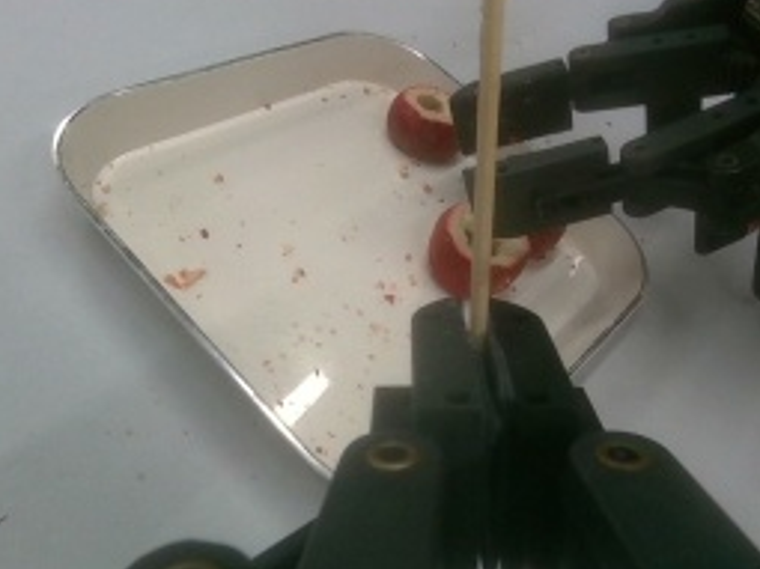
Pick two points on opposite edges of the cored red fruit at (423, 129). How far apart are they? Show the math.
Physical span ≈ 2.7 cm
Edges: (423, 87), (423, 159)
Span in pixels = 159 - 87 = 72 px
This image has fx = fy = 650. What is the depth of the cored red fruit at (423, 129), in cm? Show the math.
Depth = focal length × physical span / span in pixels = 650 × 2.7 / 72 = 24.4 cm
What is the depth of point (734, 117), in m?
0.168
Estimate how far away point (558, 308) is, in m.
0.223
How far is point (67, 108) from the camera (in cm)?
20.5
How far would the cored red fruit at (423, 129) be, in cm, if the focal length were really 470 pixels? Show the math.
Depth = focal length × physical span / span in pixels = 470 × 2.7 / 72 = 17.6 cm
